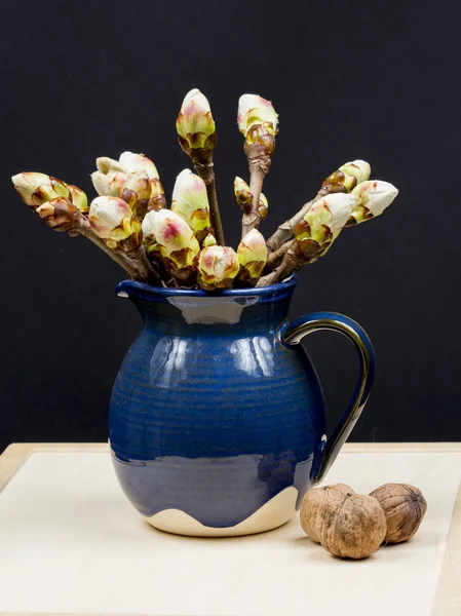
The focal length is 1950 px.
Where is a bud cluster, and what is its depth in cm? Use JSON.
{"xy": [197, 208], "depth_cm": 101.9}
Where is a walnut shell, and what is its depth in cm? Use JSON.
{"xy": [352, 526], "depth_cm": 99.0}
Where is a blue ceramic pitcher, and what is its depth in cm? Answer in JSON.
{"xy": [224, 408], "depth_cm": 101.1}
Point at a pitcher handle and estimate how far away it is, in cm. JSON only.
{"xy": [363, 378], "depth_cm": 104.0}
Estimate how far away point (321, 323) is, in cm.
103.4
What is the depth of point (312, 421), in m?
1.04
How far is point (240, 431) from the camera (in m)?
1.01
